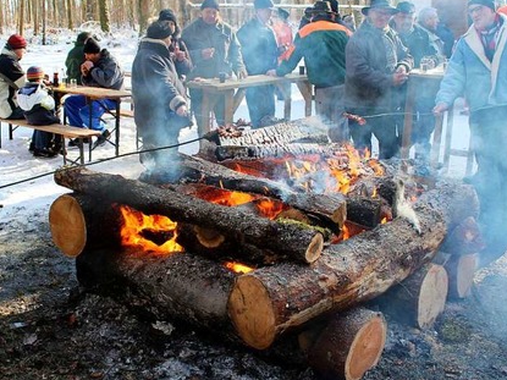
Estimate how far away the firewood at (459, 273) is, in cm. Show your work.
Endpoints: (461, 254), (461, 299)
Actual size ≈ 36.5 cm
Apparent size = 299 − 254 = 45 px
Focal length ≈ 550 px
Depth = focal length × actual size / apparent size = 550 × 36.5 / 45 = 446.1 cm
